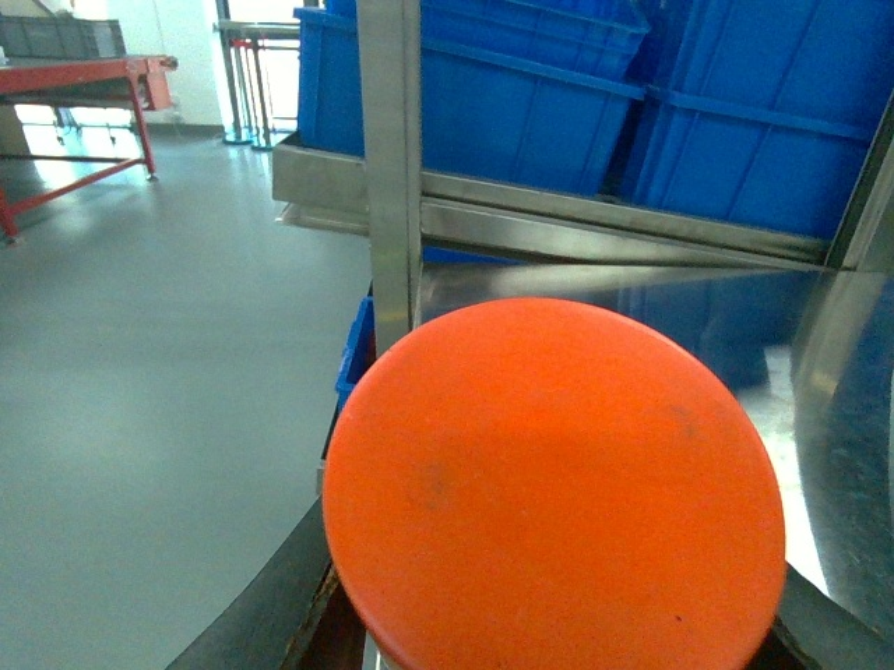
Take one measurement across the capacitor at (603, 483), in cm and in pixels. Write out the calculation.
Real size ~ 5.3 cm
Edge pixels: (323, 483), (777, 483)
Size in the image = 777 - 323 = 454 px
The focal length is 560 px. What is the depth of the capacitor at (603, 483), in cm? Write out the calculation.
Distance = focal length * real size / size in the image = 560 * 5.3 / 454 = 6.5 cm
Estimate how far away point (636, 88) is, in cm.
73.7
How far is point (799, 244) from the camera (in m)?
0.778
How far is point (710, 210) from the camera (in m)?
0.787
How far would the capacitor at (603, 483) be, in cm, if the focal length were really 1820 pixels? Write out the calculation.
Distance = focal length * real size / size in the image = 1820 * 5.3 / 454 = 21.2 cm
